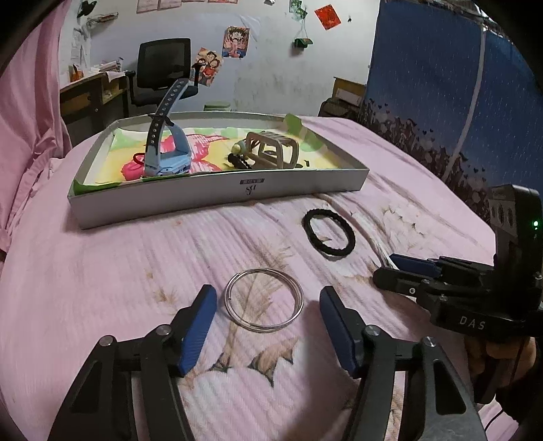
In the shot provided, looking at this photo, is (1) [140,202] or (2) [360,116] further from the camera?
(2) [360,116]

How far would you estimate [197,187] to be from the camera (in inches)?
6.08

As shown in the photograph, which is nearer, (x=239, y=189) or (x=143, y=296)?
(x=143, y=296)

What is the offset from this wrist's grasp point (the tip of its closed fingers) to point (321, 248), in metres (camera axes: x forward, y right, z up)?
(0.028, 0.042, 0.026)

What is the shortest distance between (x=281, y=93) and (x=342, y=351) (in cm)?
247.0

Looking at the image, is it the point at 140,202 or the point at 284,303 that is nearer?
the point at 284,303

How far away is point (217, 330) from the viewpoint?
9.1 cm

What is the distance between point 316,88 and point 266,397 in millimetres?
2775

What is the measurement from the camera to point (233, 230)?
15.4 centimetres

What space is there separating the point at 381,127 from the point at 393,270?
52.35 inches

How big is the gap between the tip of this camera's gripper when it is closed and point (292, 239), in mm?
48

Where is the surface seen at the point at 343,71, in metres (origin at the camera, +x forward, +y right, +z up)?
(1.947, 0.988, 2.158)

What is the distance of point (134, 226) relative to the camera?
0.453ft

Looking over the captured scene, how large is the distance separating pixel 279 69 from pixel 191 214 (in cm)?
234.1

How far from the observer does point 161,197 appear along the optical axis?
5.73 inches

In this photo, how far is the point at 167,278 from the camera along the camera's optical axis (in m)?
0.110

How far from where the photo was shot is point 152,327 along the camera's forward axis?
0.277ft

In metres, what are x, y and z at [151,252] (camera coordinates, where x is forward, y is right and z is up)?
(0.123, -0.077, -0.010)

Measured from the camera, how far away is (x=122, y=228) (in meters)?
0.133

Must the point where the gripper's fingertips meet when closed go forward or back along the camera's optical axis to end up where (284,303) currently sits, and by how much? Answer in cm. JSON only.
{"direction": "back", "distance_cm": 1.9}

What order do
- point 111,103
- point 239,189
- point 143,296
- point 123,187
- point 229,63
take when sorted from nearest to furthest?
point 143,296, point 123,187, point 239,189, point 111,103, point 229,63

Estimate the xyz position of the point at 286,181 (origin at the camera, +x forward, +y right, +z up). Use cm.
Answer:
(19.5, 1.8, 5.3)

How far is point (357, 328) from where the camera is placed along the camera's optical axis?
0.242 ft

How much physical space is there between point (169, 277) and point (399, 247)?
0.674 feet

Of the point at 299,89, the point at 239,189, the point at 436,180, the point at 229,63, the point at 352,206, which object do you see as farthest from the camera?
the point at 299,89

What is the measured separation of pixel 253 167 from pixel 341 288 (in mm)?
158

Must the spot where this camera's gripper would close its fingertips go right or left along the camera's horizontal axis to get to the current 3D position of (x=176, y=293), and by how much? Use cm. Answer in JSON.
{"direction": "left", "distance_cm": 4.9}
